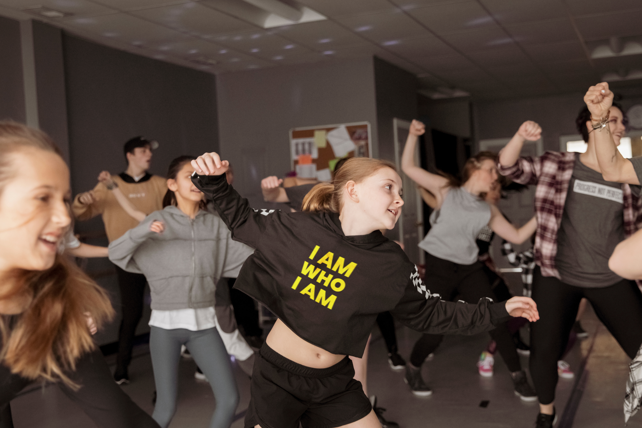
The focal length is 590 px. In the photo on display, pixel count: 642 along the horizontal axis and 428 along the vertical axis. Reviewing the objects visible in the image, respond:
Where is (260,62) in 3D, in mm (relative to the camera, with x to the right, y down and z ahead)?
(-670, -1682, 6527)

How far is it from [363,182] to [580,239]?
1.45 metres

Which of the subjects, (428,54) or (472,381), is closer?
(472,381)

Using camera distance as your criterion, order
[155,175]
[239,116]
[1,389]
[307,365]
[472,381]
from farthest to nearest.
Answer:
[239,116]
[155,175]
[472,381]
[307,365]
[1,389]

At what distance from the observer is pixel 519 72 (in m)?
7.78

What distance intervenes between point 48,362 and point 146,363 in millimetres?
3915

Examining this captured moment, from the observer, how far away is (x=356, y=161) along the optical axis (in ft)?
6.91

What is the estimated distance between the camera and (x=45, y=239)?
1180mm

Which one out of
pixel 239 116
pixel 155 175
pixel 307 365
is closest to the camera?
pixel 307 365

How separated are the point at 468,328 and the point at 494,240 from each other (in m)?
8.72

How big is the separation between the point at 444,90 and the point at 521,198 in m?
2.74

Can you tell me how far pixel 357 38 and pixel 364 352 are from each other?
3.85m

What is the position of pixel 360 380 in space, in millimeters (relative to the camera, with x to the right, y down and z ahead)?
(203, 855, 3018)

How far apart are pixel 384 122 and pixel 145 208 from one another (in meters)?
2.98

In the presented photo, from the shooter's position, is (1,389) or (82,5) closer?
(1,389)

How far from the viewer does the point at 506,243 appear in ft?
15.0

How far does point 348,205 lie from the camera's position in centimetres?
206

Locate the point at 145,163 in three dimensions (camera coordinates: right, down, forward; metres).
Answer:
(-1.45, -0.42, 4.87)

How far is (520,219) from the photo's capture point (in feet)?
34.7

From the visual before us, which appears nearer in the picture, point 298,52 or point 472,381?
point 472,381

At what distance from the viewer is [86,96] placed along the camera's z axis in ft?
17.4

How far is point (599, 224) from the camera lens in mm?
2854

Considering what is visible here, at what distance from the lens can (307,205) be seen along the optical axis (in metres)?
2.19
